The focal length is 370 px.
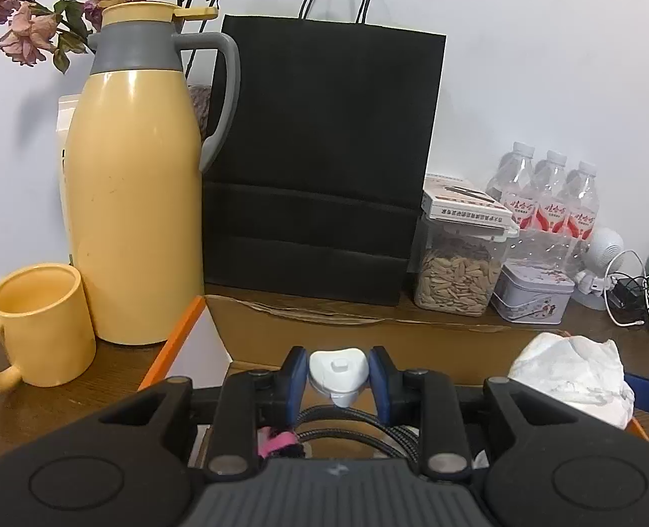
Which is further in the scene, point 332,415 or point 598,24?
point 598,24

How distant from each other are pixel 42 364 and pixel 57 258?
17.96 inches

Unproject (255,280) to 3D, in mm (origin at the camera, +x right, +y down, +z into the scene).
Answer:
(-86, 20, 461)

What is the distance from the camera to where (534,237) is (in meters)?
0.489

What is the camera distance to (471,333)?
0.295m

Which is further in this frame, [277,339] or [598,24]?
[598,24]

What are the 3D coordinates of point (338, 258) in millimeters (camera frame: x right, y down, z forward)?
(16, -6, 442)

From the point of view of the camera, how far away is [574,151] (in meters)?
0.482

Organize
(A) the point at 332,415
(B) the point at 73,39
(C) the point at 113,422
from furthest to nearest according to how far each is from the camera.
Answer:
(B) the point at 73,39
(A) the point at 332,415
(C) the point at 113,422

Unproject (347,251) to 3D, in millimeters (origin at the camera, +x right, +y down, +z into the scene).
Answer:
(27, -14, 439)

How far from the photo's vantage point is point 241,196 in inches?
16.70

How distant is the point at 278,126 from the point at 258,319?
8.71 inches

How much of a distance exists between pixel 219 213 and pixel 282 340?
199 millimetres

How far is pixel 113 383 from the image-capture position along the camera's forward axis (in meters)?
0.276

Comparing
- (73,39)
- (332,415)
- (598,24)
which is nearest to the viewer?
(332,415)

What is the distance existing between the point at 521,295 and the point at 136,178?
452mm

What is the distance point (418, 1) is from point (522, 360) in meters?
0.477

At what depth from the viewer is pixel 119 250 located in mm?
287

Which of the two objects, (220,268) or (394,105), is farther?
(220,268)

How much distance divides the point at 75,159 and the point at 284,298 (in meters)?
0.286

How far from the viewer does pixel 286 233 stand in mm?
438

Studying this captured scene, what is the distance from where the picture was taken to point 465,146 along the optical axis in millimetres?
496

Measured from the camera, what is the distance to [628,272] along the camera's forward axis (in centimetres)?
54.2
